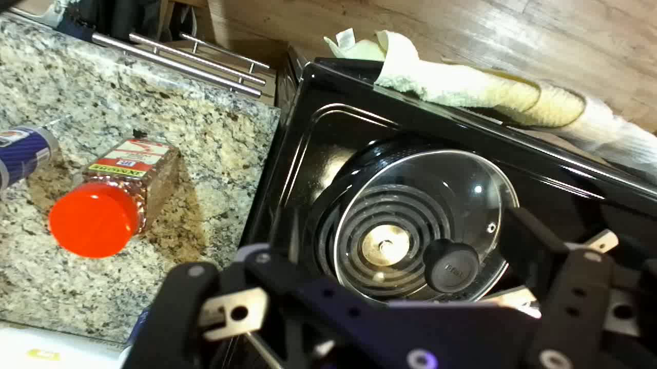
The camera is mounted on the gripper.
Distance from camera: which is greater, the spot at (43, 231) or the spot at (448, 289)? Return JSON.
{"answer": "spot at (43, 231)"}
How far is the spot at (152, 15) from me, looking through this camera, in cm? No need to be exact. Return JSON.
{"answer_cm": 70}
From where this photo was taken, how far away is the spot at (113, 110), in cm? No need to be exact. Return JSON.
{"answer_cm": 39}
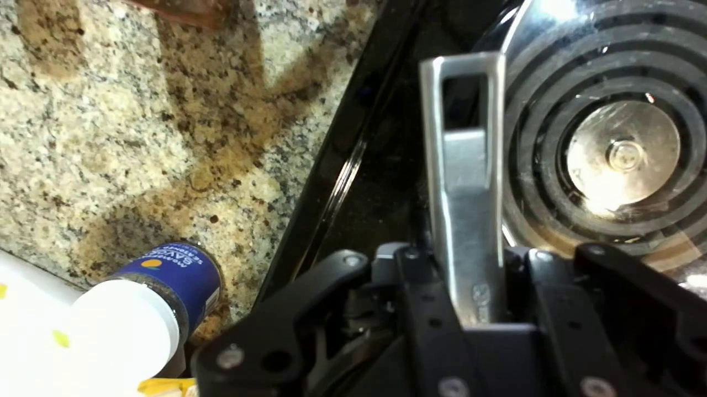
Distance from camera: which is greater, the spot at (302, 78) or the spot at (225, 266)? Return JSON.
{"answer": "spot at (225, 266)"}
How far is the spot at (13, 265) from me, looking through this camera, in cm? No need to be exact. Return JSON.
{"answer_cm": 31}
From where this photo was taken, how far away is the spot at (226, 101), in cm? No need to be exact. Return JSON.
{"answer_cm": 29}
